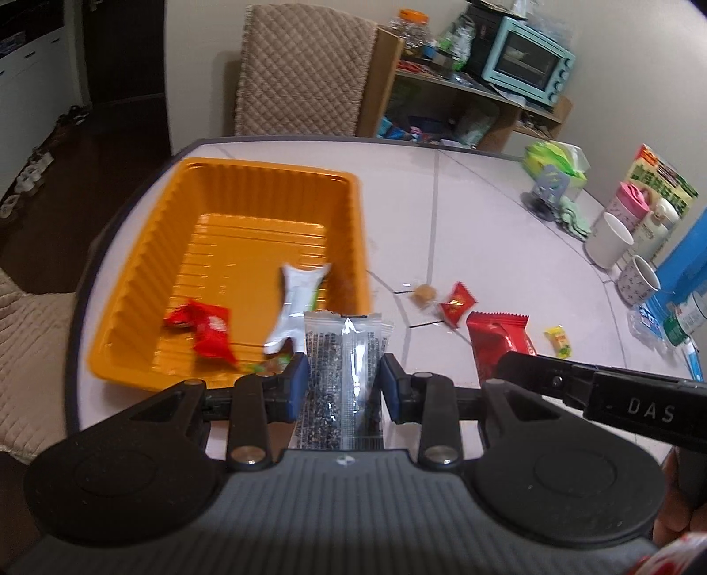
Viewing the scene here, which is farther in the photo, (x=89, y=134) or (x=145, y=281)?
(x=89, y=134)

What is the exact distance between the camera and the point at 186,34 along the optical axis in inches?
34.43

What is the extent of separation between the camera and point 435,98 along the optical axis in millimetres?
1338

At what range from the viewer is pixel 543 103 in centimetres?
113.9

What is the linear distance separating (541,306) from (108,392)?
1.746 feet

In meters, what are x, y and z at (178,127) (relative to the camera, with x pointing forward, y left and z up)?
(1.194, 0.725, 0.663)

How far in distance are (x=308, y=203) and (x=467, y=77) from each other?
1.10 meters

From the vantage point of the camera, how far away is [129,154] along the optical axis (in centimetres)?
163.0

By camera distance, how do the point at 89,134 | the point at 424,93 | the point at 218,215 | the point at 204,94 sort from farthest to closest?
the point at 89,134 → the point at 424,93 → the point at 204,94 → the point at 218,215

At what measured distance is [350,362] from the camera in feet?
0.51

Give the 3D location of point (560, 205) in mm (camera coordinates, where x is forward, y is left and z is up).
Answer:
(560, -444, 153)

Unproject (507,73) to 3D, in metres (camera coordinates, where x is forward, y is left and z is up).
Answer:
(1.007, -0.651, 0.825)

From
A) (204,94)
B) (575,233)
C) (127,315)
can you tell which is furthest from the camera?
(204,94)

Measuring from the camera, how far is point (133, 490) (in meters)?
0.04

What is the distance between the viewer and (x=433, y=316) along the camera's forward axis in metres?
0.36

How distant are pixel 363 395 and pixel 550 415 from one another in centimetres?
9.2

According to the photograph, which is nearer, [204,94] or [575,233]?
[575,233]

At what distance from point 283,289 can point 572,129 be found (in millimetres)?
1495

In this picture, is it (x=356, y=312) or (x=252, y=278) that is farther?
(x=252, y=278)

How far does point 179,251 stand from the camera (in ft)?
1.07

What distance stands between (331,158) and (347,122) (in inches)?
27.61

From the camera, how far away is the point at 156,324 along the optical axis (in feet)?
0.89

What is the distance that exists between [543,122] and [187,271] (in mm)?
1573
